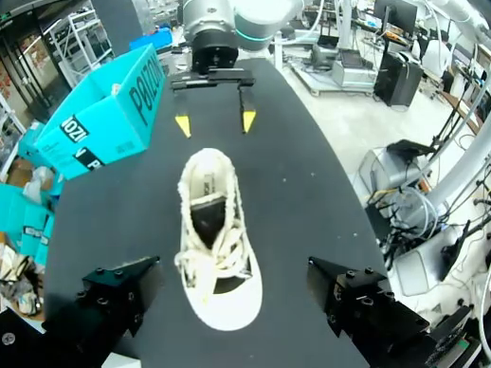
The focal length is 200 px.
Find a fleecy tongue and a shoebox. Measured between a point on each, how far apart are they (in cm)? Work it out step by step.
Fleecy tongue: at (207, 213), depth ≈ 21.6 cm
Shoebox: at (101, 124), depth ≈ 32.8 cm
Gap across the image ≈ 28.8 cm
Depth gap = 32.8 - 21.6 = 11.2 cm
Total distance = sqrt(gap across the image^2 + depth gap^2) = sqrt(28.8^2 + 11.2^2) = 30.9 cm
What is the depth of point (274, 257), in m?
0.264
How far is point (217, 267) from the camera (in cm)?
19.2
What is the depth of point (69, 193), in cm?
39.7
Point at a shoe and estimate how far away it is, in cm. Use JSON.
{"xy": [215, 262], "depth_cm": 19.1}
